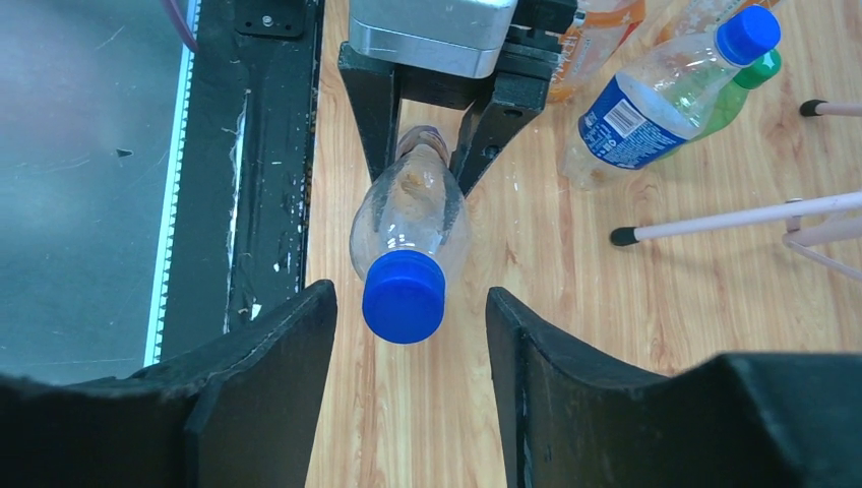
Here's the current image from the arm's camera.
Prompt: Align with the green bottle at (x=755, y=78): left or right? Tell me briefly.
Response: Pretty sure it's right.

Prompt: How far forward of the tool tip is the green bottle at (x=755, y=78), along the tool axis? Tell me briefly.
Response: About 24.1 cm.

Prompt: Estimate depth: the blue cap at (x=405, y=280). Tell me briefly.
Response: Around 14.8 cm.

